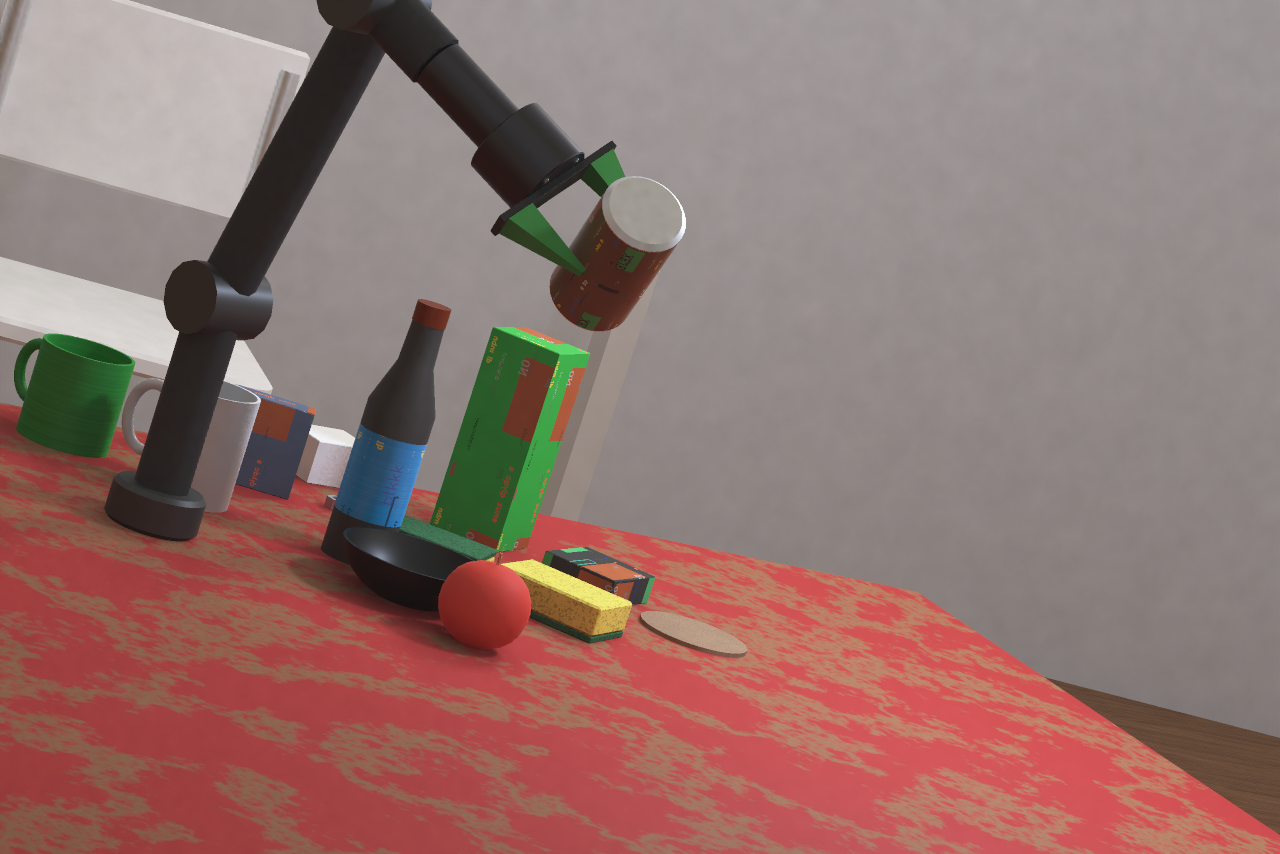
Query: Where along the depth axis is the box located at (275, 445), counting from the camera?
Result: 3.24 meters
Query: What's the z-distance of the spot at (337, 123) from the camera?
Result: 2.89 meters
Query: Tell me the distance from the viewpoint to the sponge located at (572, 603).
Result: 3.09 meters
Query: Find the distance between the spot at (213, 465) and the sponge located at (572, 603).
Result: 0.33 meters
